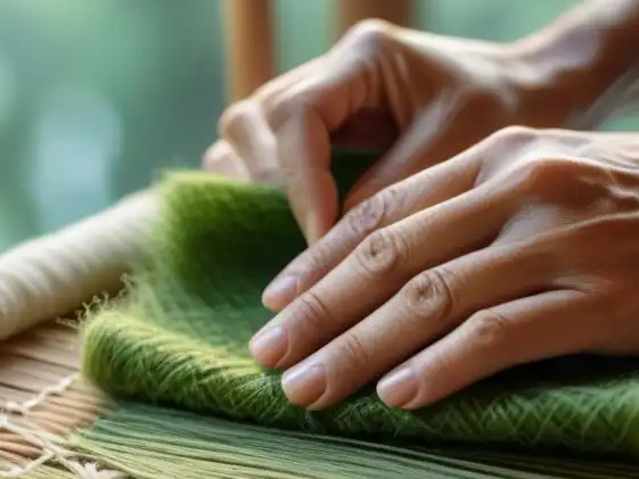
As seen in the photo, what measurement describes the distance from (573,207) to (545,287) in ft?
0.14

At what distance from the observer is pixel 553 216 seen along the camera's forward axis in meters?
0.58

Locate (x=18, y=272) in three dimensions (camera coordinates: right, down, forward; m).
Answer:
(-0.16, 0.02, 0.70)

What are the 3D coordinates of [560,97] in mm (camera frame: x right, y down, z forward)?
(148, -87, 781)

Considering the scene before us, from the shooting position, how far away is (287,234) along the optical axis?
0.70m

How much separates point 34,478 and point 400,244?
19 cm

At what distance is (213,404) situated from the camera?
1.95 ft

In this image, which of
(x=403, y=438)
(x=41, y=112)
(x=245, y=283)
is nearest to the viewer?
(x=403, y=438)

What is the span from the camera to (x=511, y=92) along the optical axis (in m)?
0.76

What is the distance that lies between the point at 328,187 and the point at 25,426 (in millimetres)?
193

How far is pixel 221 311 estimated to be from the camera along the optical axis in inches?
26.0

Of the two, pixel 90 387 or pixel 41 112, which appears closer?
pixel 90 387

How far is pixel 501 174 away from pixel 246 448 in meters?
0.17

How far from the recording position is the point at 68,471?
564 millimetres

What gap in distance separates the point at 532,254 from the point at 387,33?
0.67ft

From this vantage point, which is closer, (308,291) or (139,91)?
(308,291)

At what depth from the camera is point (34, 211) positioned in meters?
1.68

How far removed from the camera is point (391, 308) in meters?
0.57

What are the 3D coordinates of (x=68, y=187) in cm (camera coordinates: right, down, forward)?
(-33, -7, 167)

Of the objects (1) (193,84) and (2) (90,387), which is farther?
(1) (193,84)

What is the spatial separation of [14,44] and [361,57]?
104 centimetres

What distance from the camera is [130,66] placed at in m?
1.73

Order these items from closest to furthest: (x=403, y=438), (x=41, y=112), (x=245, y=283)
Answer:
(x=403, y=438) → (x=245, y=283) → (x=41, y=112)
